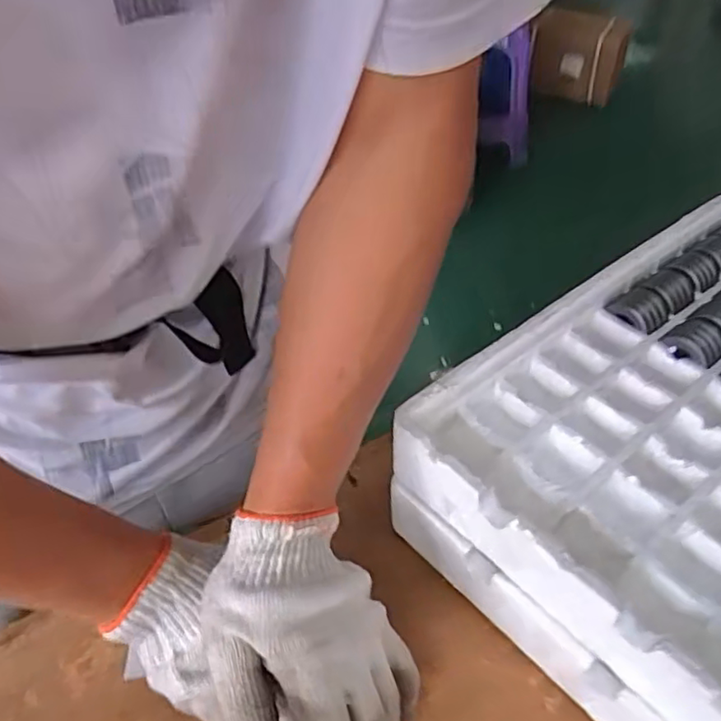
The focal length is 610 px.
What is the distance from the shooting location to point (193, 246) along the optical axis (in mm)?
360

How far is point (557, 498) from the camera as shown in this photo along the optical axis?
0.37 m

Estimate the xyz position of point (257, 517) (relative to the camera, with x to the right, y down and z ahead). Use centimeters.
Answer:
(-5.6, 9.0, 33.7)

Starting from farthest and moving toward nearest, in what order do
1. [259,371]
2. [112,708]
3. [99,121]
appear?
1. [259,371]
2. [112,708]
3. [99,121]

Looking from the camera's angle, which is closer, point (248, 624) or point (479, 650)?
point (248, 624)

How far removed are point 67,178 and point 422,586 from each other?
32.6 centimetres

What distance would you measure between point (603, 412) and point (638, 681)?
0.18 meters

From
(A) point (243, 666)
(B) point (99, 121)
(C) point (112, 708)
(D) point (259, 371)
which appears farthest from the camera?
(D) point (259, 371)

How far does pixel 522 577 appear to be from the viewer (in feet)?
1.12

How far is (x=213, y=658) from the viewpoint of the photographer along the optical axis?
30.5cm

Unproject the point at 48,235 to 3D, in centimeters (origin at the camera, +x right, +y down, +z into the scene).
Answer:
(-13.3, -5.0, 29.4)

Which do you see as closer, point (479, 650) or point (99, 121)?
point (99, 121)

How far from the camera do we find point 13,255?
297mm

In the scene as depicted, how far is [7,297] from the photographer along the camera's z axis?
0.32 metres

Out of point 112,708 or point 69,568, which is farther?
point 112,708

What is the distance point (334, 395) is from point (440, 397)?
0.10 metres

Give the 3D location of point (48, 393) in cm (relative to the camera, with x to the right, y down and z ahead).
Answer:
(-19.6, 2.7, 41.3)

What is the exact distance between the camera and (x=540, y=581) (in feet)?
1.07

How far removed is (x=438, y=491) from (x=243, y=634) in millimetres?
146

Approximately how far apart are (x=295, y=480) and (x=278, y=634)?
0.08m

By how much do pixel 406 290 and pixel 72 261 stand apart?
0.16 metres

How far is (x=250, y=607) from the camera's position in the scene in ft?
1.02

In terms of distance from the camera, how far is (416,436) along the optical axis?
372 millimetres
